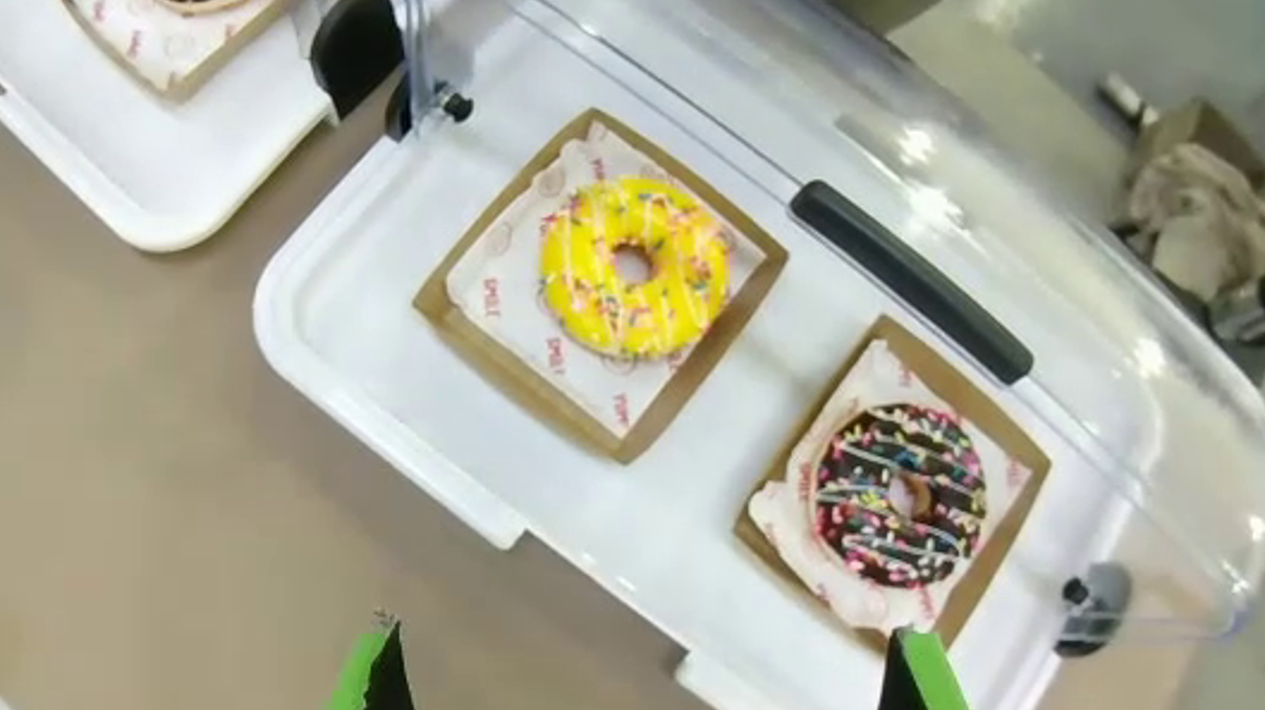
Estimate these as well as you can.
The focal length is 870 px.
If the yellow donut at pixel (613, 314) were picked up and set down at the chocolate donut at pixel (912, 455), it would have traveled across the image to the right.
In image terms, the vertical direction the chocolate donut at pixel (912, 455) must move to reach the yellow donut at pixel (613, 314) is up.
